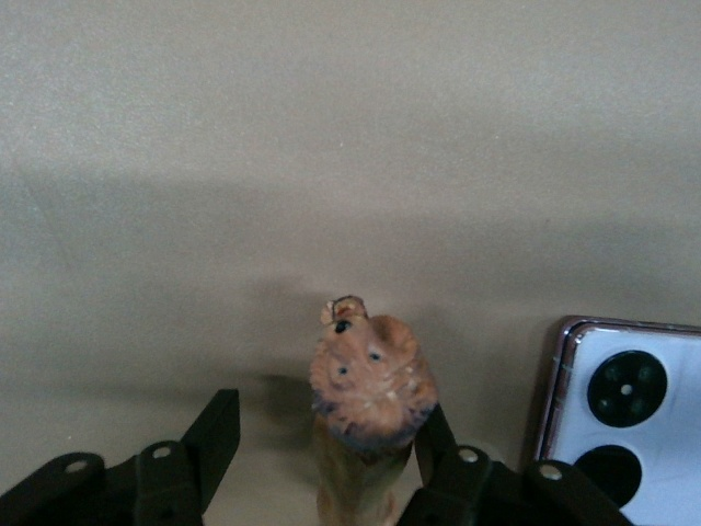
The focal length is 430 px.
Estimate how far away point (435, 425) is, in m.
0.133
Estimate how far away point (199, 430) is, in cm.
12.7
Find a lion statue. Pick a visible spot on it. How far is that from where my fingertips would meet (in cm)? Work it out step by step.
Where the fingertips would meet: pixel (327, 428), depth ≈ 16.4 cm
Lion statue: pixel (374, 382), depth ≈ 10.4 cm
Ahead = object depth - fingertip depth = 10.4 - 16.4 = -6.0 cm
Right of the fingertips ≈ 1.5 cm
Down from the fingertips ≈ -3.4 cm
Straight-line distance = √(ahead² + right² + down²) = √((-6.0)² + 1.5² + (-3.4)²) = 7.1 cm
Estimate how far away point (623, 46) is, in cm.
15.1
